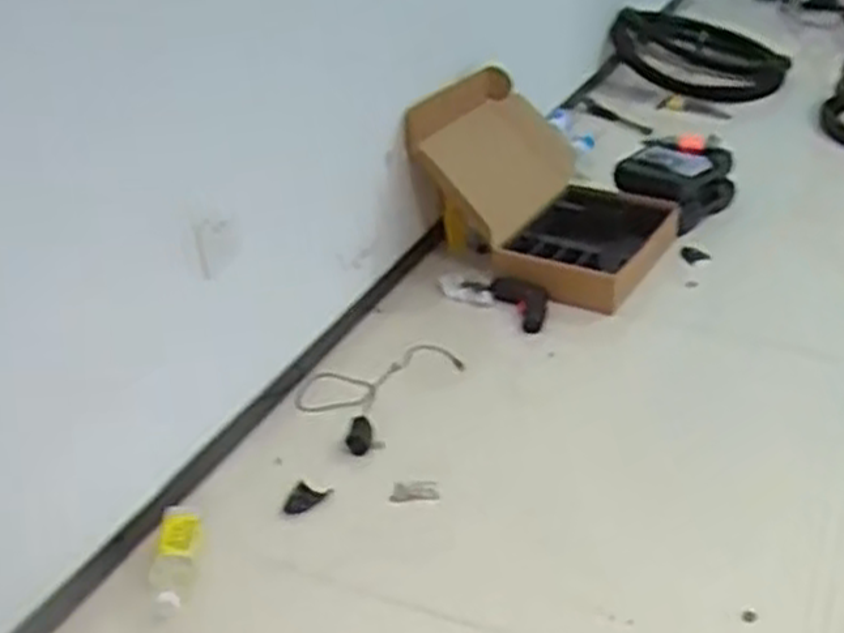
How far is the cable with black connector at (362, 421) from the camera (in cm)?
174.4
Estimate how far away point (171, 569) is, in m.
1.300
